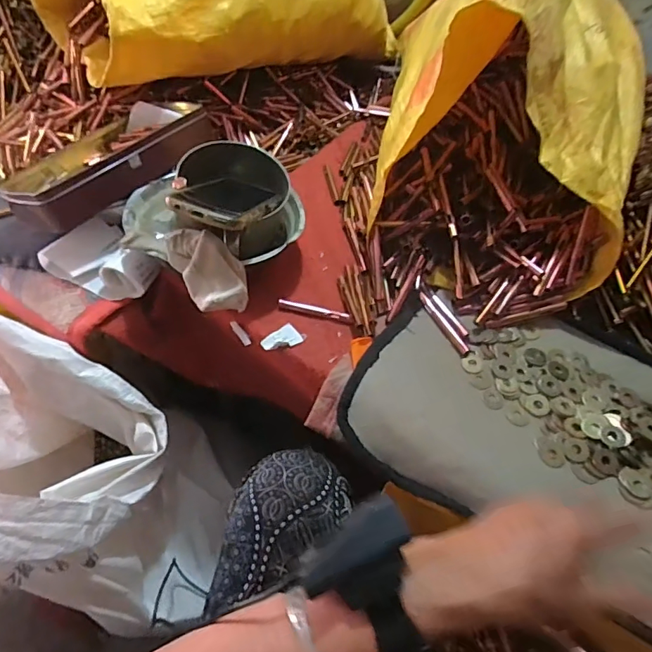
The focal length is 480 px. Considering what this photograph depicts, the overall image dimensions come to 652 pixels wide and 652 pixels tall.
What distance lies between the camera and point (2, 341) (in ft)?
1.68

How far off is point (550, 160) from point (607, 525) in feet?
1.10

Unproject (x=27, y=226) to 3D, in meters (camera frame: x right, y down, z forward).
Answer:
(-0.386, -0.129, 0.594)

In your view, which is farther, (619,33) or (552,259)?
(619,33)

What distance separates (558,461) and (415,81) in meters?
0.47

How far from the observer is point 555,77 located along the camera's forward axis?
0.50 meters

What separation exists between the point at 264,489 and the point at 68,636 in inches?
21.18

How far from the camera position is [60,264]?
1.873 ft

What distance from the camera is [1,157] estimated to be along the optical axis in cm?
70.7

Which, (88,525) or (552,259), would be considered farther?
(552,259)

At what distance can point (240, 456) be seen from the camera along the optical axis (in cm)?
74.9

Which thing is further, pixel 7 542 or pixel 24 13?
pixel 24 13

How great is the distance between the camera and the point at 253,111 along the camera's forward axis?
789 mm

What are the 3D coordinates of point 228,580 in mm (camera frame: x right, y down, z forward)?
(-74, 189, 363)

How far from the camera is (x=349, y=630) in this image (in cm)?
28.4

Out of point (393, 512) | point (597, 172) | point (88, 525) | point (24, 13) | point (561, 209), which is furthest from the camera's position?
point (24, 13)

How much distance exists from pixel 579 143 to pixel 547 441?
30.4 centimetres

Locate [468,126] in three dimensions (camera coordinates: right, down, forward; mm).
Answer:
(183, -259, 621)

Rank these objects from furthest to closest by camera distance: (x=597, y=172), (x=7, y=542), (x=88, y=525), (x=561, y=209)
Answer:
(x=561, y=209) > (x=597, y=172) > (x=88, y=525) > (x=7, y=542)

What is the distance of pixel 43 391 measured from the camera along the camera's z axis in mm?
557

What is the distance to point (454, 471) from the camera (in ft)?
1.43

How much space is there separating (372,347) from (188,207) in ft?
0.75

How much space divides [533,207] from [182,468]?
0.57 metres
